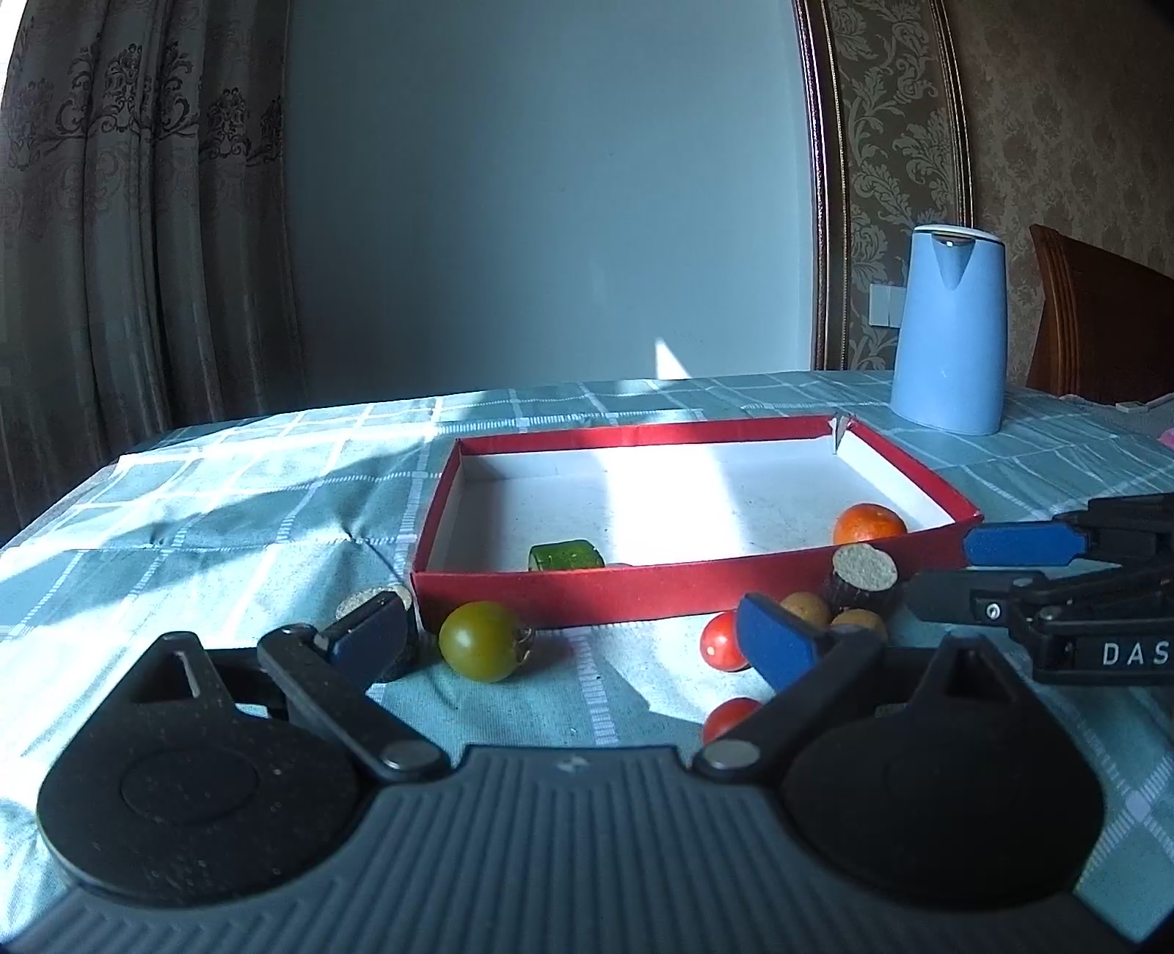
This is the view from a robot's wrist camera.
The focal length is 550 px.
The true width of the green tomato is 35 mm.
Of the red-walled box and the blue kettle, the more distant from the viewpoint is the blue kettle.
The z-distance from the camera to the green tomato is 203 mm.
